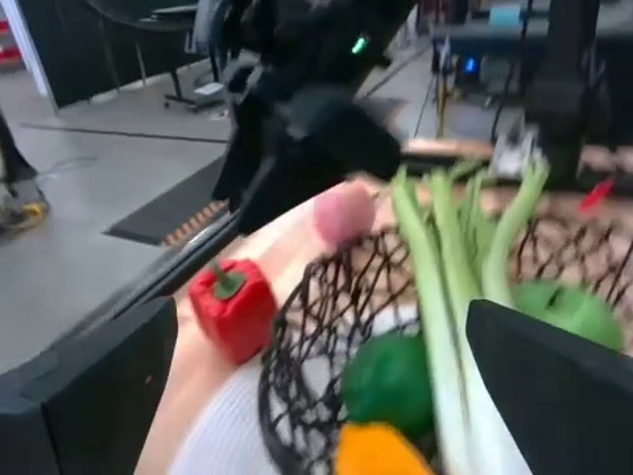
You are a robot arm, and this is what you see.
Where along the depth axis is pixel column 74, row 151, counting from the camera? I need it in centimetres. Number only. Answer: 348.9
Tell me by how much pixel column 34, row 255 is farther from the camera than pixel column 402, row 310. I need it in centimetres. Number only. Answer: 176.5
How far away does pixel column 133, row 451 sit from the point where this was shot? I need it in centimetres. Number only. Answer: 8.1
